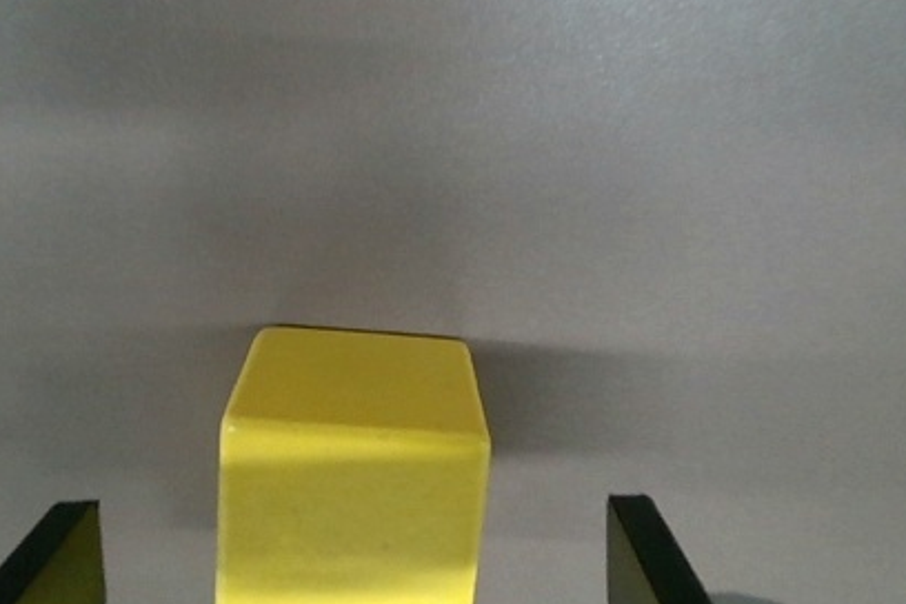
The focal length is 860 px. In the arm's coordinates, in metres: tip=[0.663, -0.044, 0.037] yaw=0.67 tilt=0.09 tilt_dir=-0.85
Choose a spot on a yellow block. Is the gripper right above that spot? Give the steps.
Yellow block: at (354, 522)
Going straight down, the gripper lands at: (355, 513)
Offset right in the image ≈ 0.001 m
Offset up in the image ≈ 0.001 m
Image right, in the arm's axes = (cos(yaw), sin(yaw)) = (cos(0.67), sin(0.67)) = (0.784, 0.621)
Image up, in the arm's axes = (-sin(yaw), cos(yaw)) = (-0.621, 0.784)
Move = offset right × image right + offset up × image up = 0.001 × (0.784, 0.621) + 0.001 × (-0.621, 0.784) = (0.000, 0.001) m
Goal = tip + move = (0.663, -0.044) + (0.000, 0.001) = (0.663, -0.043) m
Distance to move = √(0.000² + 0.001²) = 0.001 m
Lined up (within 0.02 m)? 0.001 < 0.02, so yes
